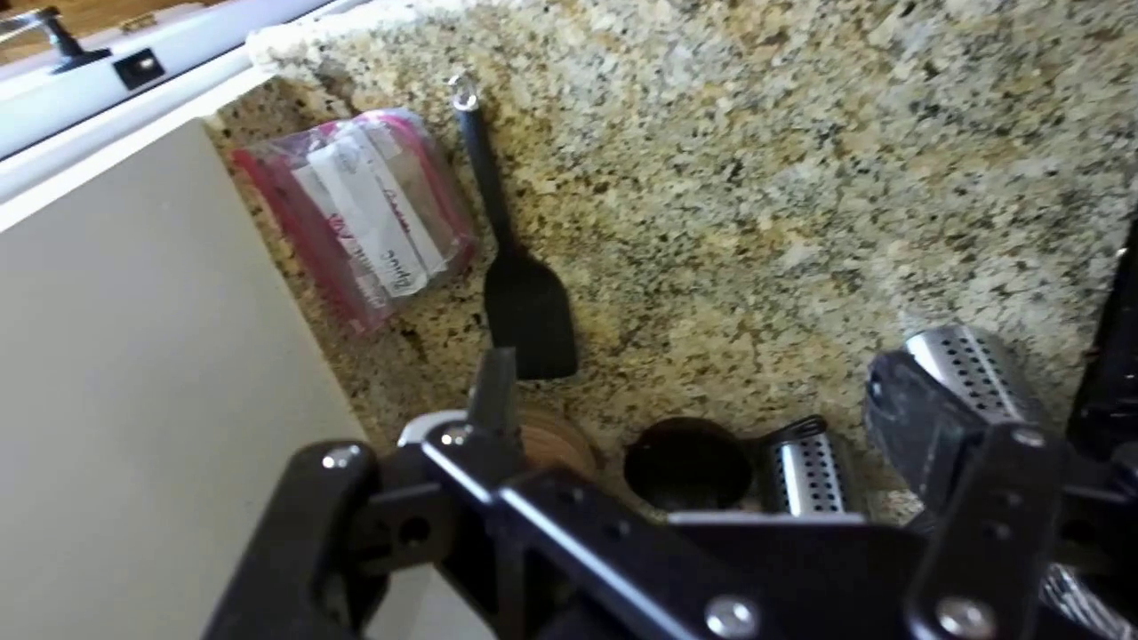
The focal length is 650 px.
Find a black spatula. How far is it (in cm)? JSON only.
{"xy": [530, 312], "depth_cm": 72.3}
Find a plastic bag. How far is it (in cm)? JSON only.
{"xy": [373, 214], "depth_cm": 59.9}
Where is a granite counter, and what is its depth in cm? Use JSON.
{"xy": [755, 178], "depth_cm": 61.2}
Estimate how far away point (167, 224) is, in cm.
49.6
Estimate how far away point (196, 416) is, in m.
0.510
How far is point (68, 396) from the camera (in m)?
0.409
